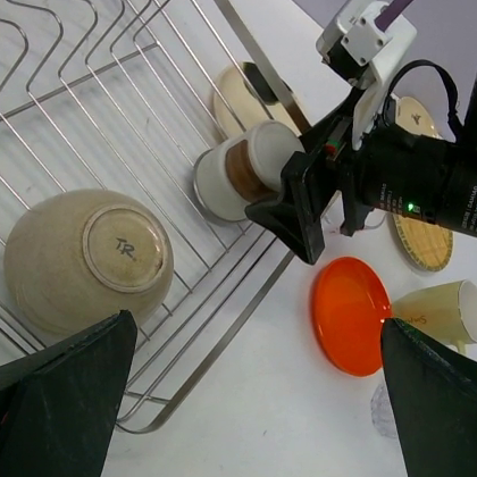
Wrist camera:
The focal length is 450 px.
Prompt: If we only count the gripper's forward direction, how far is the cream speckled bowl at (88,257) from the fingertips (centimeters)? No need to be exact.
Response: Around 10 centimetres

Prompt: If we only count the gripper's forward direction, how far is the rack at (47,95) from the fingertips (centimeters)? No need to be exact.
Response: Around 26 centimetres

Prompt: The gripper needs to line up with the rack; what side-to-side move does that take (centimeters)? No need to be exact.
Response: 19 centimetres to the left

